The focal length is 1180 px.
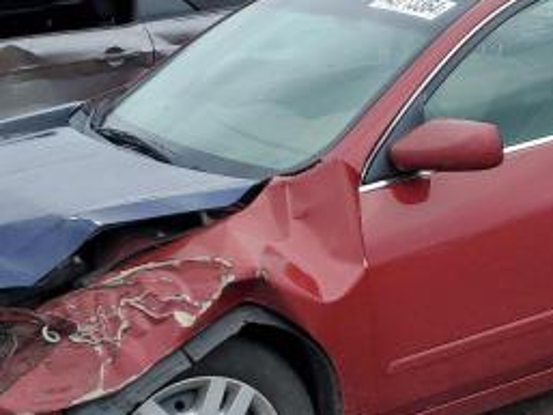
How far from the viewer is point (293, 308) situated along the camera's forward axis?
314cm

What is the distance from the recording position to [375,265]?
3234 mm

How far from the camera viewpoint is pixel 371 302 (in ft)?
10.6

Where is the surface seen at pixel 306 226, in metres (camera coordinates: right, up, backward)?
(0.08, -0.05, -3.23)

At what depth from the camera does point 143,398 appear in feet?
9.74

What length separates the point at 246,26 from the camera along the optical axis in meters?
4.31

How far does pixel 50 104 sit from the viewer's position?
6.48 m

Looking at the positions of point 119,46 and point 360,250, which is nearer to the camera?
point 360,250

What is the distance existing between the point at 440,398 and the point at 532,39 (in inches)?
45.5

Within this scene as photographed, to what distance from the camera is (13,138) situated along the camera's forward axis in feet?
13.4

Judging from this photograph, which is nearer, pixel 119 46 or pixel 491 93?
pixel 491 93

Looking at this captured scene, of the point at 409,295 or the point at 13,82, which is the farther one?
the point at 13,82

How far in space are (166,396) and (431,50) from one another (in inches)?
50.4

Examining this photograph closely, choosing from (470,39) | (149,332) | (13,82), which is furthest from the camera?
(13,82)

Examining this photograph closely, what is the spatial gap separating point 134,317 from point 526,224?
3.93 ft

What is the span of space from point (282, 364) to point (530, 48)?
1281 mm

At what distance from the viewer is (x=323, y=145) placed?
11.1ft

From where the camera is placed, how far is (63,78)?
6.49 m

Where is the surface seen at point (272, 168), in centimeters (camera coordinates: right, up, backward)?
(-1, 11, -340)

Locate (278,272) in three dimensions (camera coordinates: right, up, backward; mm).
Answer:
(7, -171, -3135)

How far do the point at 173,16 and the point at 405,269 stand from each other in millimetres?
3924

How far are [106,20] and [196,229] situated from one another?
3.84 meters

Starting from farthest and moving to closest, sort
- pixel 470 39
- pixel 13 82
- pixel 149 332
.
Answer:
1. pixel 13 82
2. pixel 470 39
3. pixel 149 332
